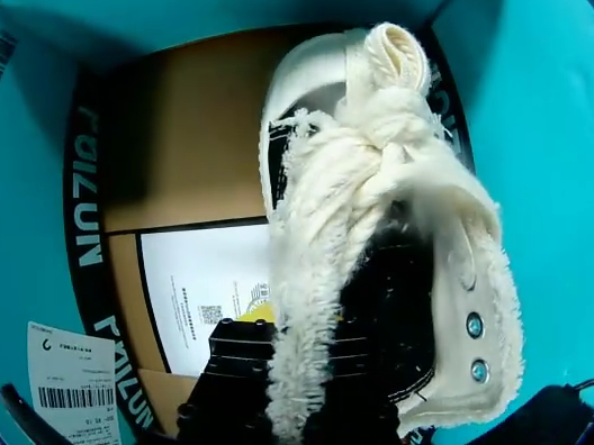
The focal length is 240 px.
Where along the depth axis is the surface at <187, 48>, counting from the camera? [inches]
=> 5.1 in.
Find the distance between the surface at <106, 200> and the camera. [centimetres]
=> 13.4 cm.
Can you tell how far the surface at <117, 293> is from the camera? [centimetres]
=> 13.7 cm.
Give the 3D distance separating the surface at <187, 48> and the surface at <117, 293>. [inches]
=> 7.7 in.
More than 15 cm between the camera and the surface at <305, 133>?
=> No.
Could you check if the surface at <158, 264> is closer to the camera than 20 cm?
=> Yes.
